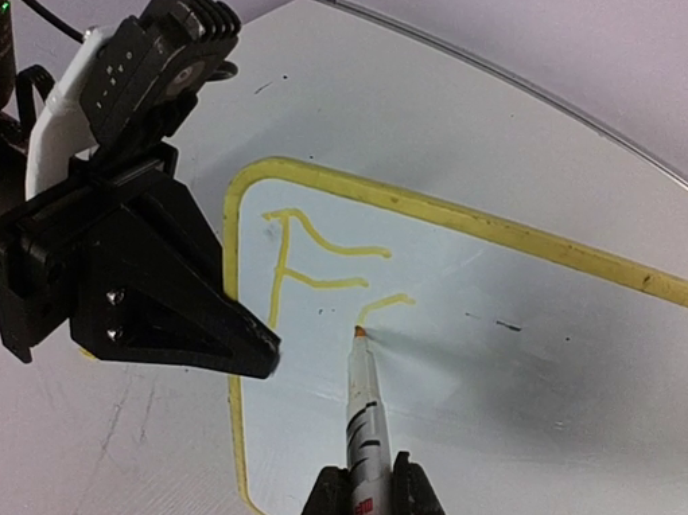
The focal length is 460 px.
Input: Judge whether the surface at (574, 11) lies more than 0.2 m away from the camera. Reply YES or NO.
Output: YES.
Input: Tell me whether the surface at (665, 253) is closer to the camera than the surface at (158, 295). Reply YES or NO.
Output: NO.
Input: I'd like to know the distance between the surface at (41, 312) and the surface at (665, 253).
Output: 0.440 m.
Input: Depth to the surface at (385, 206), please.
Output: 0.126 m.
